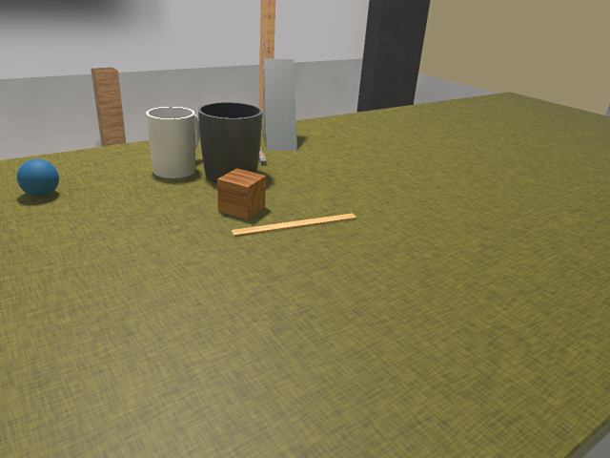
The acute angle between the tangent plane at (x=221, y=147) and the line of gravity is 3°.
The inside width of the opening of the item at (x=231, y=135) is 90 mm.
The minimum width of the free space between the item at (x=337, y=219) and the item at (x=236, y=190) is 28 mm.
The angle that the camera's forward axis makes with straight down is 62°.
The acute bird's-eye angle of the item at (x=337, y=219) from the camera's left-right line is 23°.
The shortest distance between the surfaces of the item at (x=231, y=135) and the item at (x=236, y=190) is 49 mm.
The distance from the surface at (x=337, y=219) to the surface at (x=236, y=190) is 142 mm.
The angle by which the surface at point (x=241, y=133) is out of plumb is 2°.
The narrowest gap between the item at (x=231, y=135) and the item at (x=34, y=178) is 204 mm.
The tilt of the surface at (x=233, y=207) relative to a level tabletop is 90°.
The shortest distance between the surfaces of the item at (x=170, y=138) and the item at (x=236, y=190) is 114 mm.
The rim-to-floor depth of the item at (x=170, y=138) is 91 mm.
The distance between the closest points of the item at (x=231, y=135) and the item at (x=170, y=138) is 9 mm.
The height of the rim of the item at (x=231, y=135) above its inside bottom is 99 mm.
